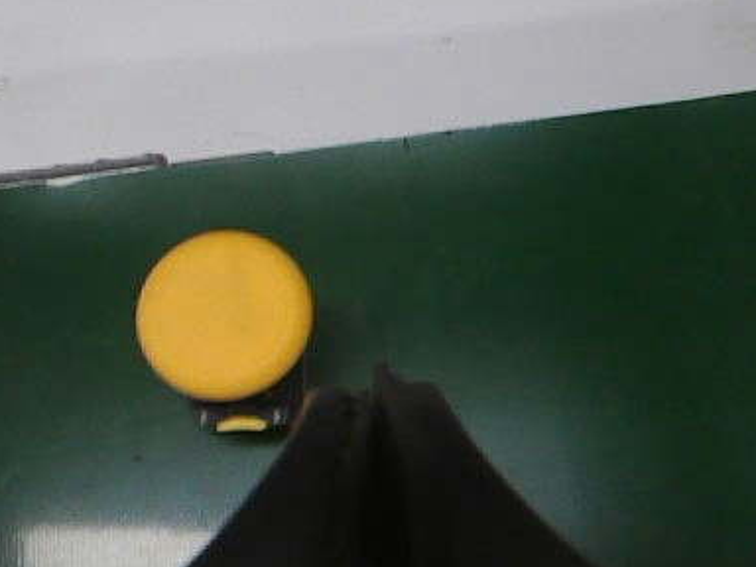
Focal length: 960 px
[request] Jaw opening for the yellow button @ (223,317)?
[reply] About 40 millimeters.
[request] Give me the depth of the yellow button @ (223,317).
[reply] About 226 millimeters.
